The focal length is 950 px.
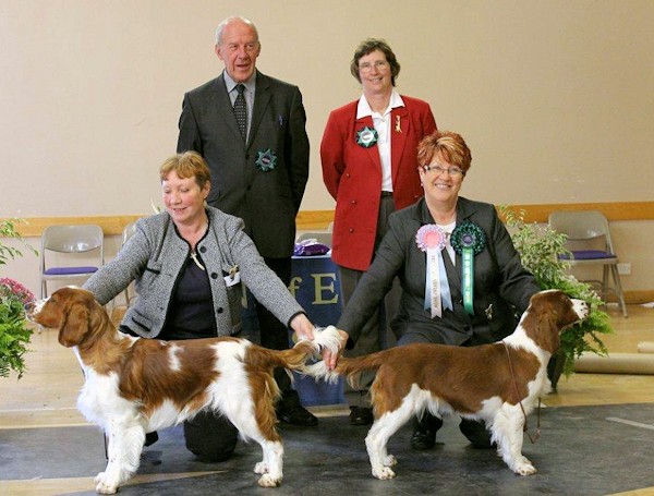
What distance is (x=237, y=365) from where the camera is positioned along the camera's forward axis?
3324mm

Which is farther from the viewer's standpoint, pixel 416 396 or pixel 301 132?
pixel 301 132

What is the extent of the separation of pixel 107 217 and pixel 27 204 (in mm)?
691

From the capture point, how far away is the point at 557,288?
4.91 metres

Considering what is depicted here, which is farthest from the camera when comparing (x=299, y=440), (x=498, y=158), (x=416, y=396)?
(x=498, y=158)

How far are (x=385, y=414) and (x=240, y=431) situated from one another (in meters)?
0.52

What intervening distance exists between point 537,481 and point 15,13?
6.48 m

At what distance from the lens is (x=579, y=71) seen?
868 centimetres

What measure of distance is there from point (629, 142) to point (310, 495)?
254 inches

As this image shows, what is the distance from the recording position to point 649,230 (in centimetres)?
884

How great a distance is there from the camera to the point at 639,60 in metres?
8.74

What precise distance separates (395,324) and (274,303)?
675mm

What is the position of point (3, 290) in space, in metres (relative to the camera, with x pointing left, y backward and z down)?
(1.54, -4.51, 0.20)

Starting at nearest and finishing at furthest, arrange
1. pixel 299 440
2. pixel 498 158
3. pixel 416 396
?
pixel 416 396 → pixel 299 440 → pixel 498 158

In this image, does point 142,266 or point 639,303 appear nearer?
point 142,266

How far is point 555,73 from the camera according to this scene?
865cm

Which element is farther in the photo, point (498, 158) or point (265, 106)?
point (498, 158)

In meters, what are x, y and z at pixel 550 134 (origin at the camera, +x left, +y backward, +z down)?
(-2.05, -8.66, -1.04)

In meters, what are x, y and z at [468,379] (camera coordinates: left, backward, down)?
(-0.51, -3.43, 0.48)

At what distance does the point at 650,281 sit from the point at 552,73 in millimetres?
2158

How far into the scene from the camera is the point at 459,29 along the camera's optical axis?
27.9 feet

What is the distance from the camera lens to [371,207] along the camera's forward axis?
4.47 meters

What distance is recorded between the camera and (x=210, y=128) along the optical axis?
14.6 feet
